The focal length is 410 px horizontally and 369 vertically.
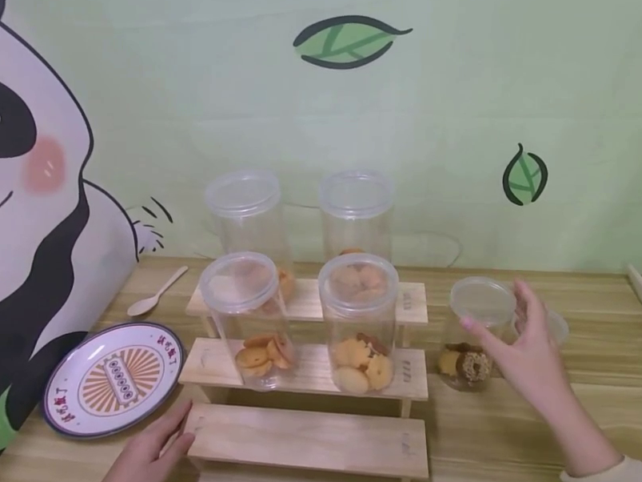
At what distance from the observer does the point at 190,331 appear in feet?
2.252

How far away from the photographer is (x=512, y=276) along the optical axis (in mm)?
763

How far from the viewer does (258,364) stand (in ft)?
1.603

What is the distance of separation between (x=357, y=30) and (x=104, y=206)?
53.0cm

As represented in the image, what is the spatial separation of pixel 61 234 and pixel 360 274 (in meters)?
0.460

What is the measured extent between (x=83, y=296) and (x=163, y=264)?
186 mm

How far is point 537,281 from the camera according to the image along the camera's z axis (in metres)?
0.757

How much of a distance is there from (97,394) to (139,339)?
10.3cm

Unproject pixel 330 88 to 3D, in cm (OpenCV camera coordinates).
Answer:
(1.2, -22.3, 53.8)

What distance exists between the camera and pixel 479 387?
1.911 ft

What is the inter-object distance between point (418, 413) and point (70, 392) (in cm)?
50.3

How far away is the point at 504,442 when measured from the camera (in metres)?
0.515

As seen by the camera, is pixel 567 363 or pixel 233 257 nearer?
pixel 233 257

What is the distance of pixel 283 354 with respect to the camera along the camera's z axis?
488 mm

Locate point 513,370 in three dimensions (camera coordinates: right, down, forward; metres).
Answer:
(0.188, 0.140, 0.410)

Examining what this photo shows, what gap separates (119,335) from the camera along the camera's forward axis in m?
0.699

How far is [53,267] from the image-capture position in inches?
23.89

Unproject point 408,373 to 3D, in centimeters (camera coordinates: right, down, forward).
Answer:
(10.3, 17.3, 49.6)

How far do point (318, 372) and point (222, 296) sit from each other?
6.03 inches
